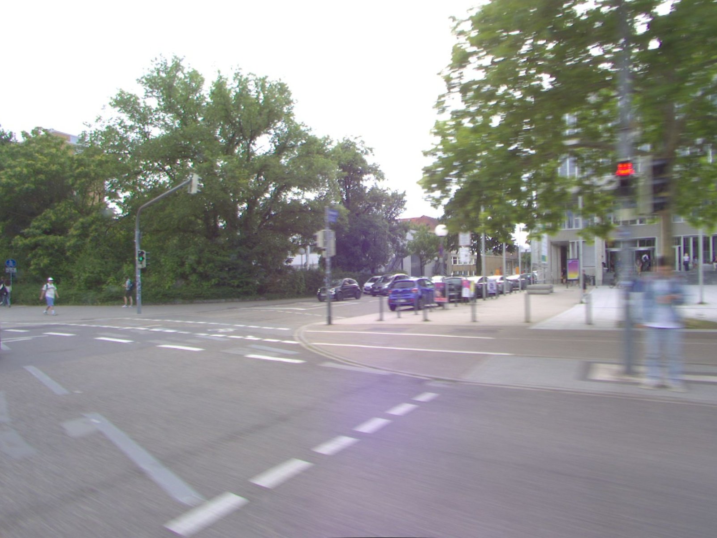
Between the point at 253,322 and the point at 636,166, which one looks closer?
the point at 636,166

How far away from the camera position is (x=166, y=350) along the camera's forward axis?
10234 mm

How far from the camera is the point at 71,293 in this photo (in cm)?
2826

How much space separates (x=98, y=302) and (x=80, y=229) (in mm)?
6618

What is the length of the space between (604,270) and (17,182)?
49.7 m

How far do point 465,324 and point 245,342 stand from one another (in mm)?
6575

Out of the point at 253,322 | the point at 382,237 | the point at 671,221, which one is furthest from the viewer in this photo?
the point at 382,237

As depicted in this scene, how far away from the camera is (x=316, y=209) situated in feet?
108

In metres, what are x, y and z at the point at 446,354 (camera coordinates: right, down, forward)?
(1.86, 1.74, 9.18)

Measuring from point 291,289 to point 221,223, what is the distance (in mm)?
6968

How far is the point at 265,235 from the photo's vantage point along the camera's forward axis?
33.9 m

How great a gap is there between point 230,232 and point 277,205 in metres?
4.12

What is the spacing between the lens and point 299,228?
36704mm

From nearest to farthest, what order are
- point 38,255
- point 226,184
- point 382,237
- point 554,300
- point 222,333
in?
point 222,333 → point 554,300 → point 226,184 → point 38,255 → point 382,237

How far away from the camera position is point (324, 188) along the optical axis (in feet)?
120

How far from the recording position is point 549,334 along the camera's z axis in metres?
10.5

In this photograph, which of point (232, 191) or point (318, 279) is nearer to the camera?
point (232, 191)

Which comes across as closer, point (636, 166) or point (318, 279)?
point (636, 166)

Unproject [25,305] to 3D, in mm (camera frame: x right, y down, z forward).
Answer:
(-20620, 2169, 28342)

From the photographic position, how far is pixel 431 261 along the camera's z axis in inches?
2610

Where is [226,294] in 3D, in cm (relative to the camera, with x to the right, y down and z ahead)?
(-895, 168, 3052)

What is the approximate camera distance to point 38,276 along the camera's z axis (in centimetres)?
3178

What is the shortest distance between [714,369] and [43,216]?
123ft
